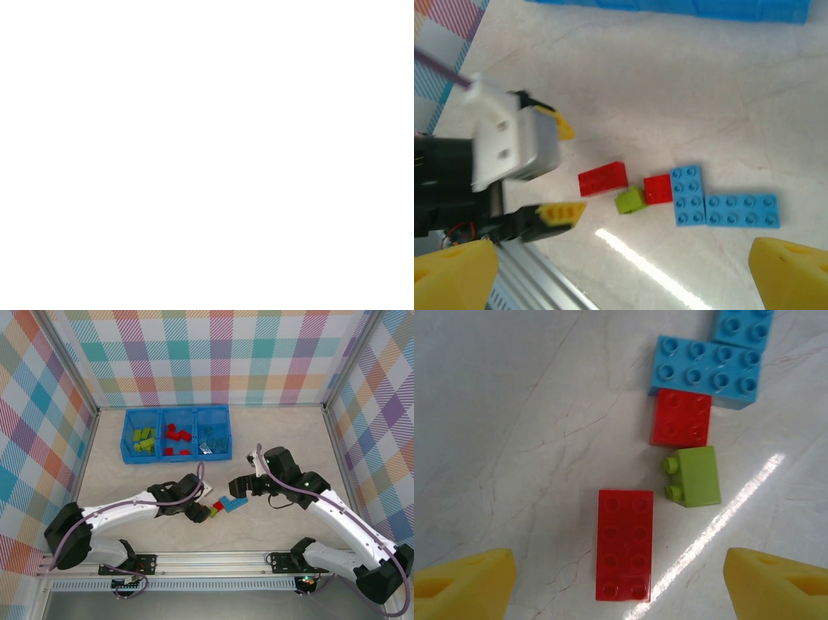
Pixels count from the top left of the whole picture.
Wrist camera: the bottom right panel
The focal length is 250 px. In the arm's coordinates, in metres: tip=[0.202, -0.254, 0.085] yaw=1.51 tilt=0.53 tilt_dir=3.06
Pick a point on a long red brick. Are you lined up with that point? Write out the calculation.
Long red brick: at (625, 545)
Where the gripper would land: (617, 534)
Gap right in the picture ≈ 0.004 m
Gap up in the picture ≈ -0.007 m
Picture right, in the arm's axes = (cos(yaw), sin(yaw)) = (cos(1.51), sin(1.51)) = (0.061, 0.998)
Picture up, in the arm's axes = (-sin(yaw), cos(yaw)) = (-0.998, 0.061)
Move = gap right × picture right + gap up × picture up = 0.004 × (0.061, 0.998) + (-0.007) × (-0.998, 0.061) = (0.007, 0.004) m
Target = tip + move = (0.202, -0.254) + (0.007, 0.004) = (0.209, -0.250) m
Length of the move = √(0.007² + 0.004²) = 0.008 m
Lined up (within 0.02 m)? 0.008 < 0.02, so yes
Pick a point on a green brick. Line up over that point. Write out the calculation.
Green brick: at (696, 476)
Where the gripper would land: (617, 534)
Gap right in the picture ≈ 0.041 m
Gap up in the picture ≈ 0.033 m
Picture right, in the arm's axes = (cos(yaw), sin(yaw)) = (cos(1.51), sin(1.51)) = (0.061, 0.998)
Picture up, in the arm's axes = (-sin(yaw), cos(yaw)) = (-0.998, 0.061)
Move = gap right × picture right + gap up × picture up = 0.041 × (0.061, 0.998) + 0.033 × (-0.998, 0.061) = (-0.030, 0.043) m
Target = tip + move = (0.202, -0.254) + (-0.030, 0.043) = (0.172, -0.211) m
Length of the move = √((-0.030)² + 0.043²) = 0.052 m
Lined up before moving (within 0.02 m)? 0.052 ≥ 0.02, so no
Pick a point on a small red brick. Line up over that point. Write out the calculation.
Small red brick: at (681, 418)
Where the gripper would land: (617, 534)
Gap right in the picture ≈ 0.037 m
Gap up in the picture ≈ 0.066 m
Picture right, in the arm's axes = (cos(yaw), sin(yaw)) = (cos(1.51), sin(1.51)) = (0.061, 0.998)
Picture up, in the arm's axes = (-sin(yaw), cos(yaw)) = (-0.998, 0.061)
Move = gap right × picture right + gap up × picture up = 0.037 × (0.061, 0.998) + 0.066 × (-0.998, 0.061) = (-0.064, 0.041) m
Target = tip + move = (0.202, -0.254) + (-0.064, 0.041) = (0.138, -0.213) m
Length of the move = √((-0.064)² + 0.041²) = 0.076 m
Lined up before moving (within 0.02 m)? 0.076 ≥ 0.02, so no
